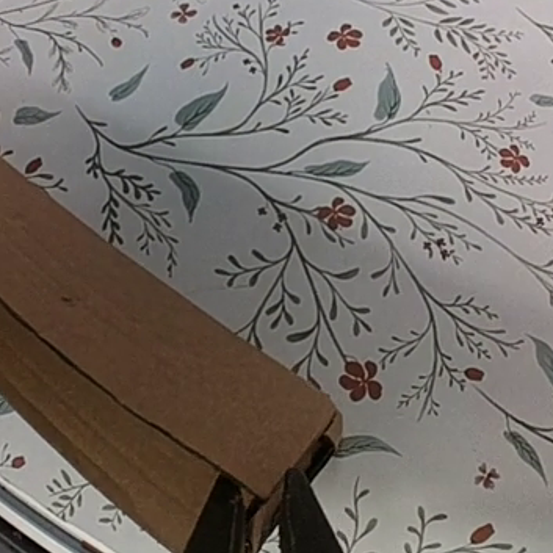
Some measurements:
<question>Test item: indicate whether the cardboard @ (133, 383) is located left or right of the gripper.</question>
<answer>left</answer>
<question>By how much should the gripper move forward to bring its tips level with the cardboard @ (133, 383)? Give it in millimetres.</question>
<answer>16 mm</answer>
